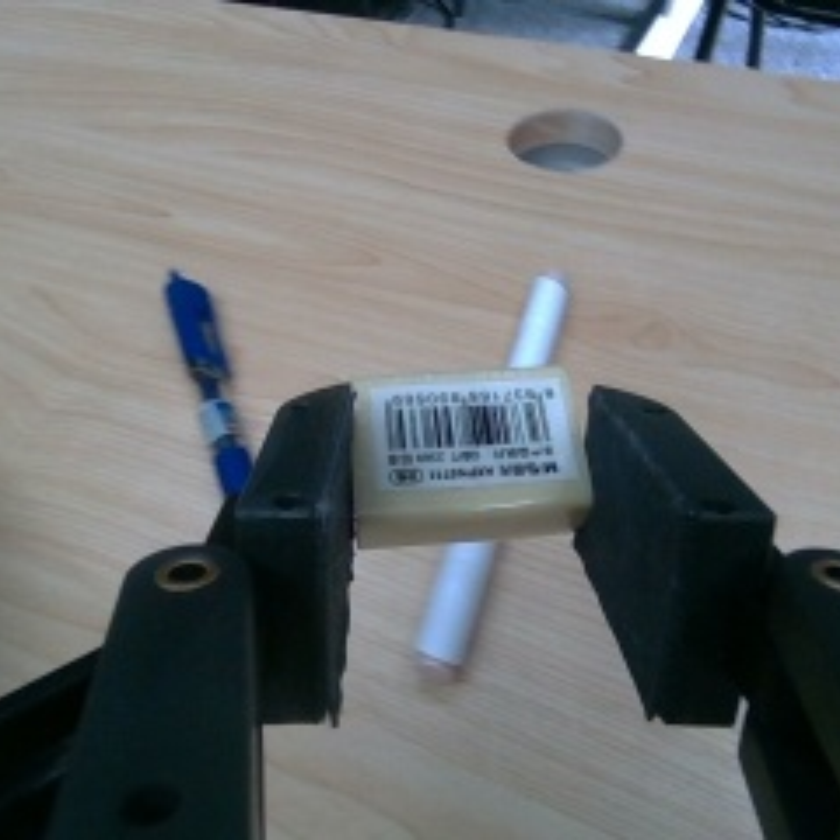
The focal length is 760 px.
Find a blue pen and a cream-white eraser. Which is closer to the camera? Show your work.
Blue pen: at (187, 295), depth ≈ 27.4 cm
Cream-white eraser: at (470, 460), depth ≈ 8.8 cm
Depths: 8.8 < 27.4
Answer: cream-white eraser
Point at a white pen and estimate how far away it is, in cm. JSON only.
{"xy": [453, 603], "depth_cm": 18.9}
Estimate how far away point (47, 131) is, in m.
0.377
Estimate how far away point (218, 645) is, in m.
0.060
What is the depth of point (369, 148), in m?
0.342
